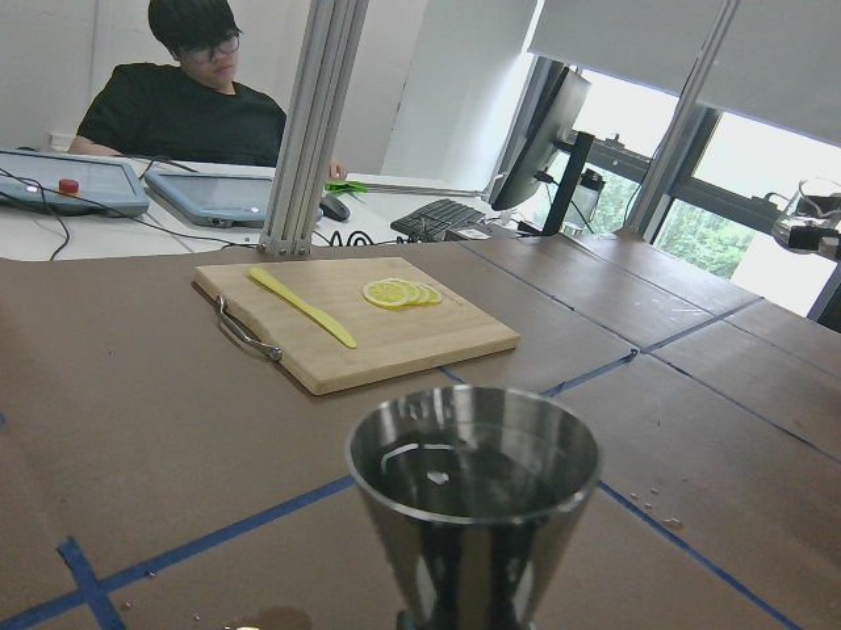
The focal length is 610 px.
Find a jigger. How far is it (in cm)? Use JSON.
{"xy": [468, 537], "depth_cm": 18.0}
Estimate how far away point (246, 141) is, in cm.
167.1
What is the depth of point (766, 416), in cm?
84.3
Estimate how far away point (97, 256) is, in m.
0.886
